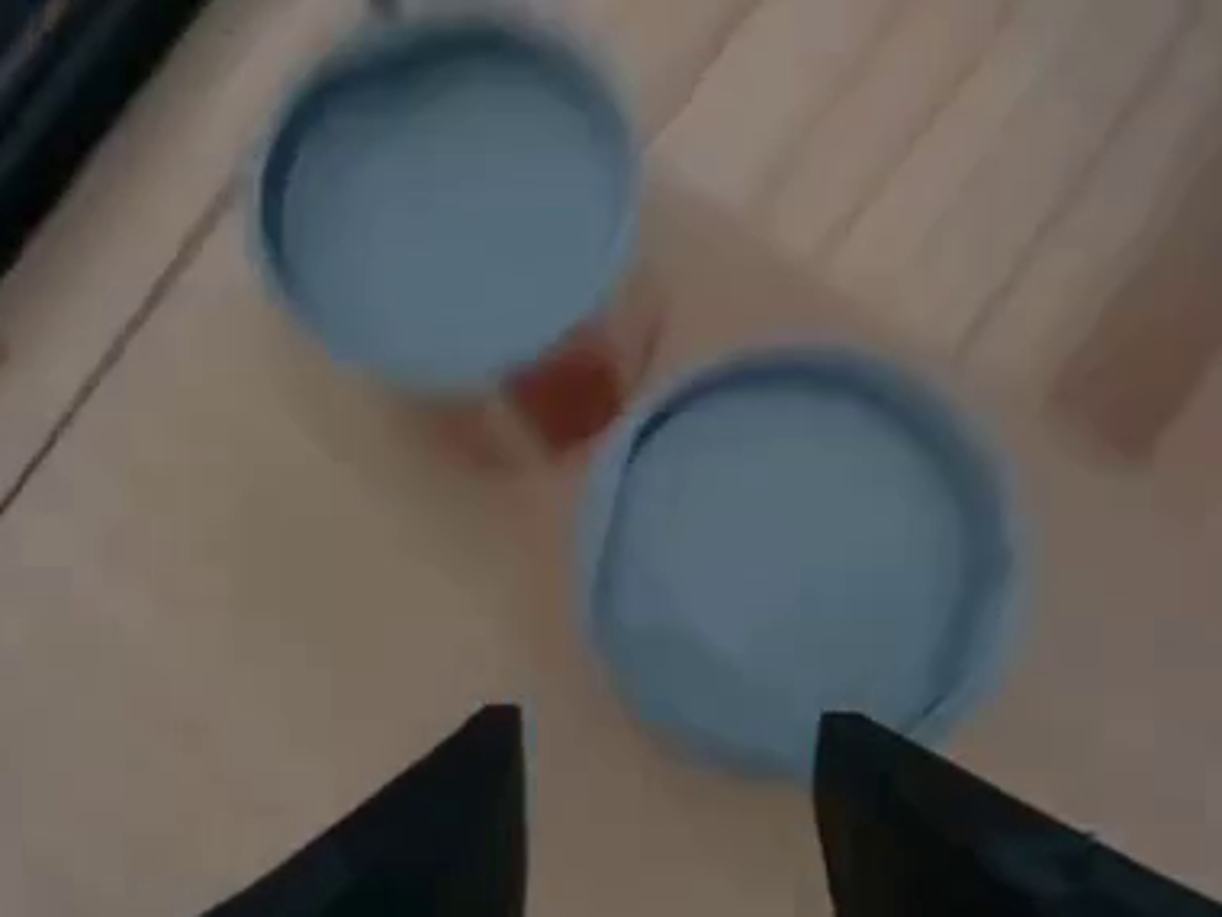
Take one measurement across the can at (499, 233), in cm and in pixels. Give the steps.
True size ≈ 5.9 cm
Opposite edges: (266, 264), (636, 216)
Size in the image = √((636 − 266)² + (264 − 216)²) = 373 px
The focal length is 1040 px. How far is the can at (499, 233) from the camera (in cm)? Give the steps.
Distance from the camera = focal length × true size ÷ size in the image = 1040 × 5.9 ÷ 373 = 16.5 cm
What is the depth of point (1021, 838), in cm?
7.6
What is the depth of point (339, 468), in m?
0.219
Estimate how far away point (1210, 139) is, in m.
0.247
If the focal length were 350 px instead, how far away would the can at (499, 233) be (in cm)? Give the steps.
Distance from the camera = focal length × true size ÷ size in the image = 350 × 5.9 ÷ 373 = 5.5 cm
